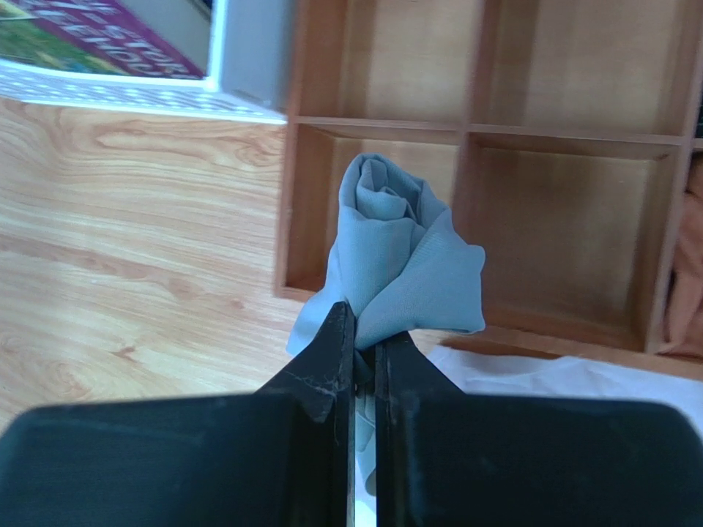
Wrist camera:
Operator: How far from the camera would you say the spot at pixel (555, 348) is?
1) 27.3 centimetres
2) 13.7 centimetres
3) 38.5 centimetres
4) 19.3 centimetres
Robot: 4
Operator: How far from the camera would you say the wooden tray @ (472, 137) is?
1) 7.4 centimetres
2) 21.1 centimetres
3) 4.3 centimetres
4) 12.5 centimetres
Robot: 2
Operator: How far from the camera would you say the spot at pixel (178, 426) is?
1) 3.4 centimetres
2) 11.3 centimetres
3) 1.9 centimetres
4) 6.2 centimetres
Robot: 1
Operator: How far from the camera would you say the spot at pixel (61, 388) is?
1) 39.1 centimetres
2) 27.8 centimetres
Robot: 1
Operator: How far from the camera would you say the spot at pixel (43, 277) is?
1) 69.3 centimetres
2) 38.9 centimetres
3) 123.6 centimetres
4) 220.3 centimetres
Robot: 2
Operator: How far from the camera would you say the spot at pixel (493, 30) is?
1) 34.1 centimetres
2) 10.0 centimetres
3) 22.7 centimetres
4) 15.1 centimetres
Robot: 3
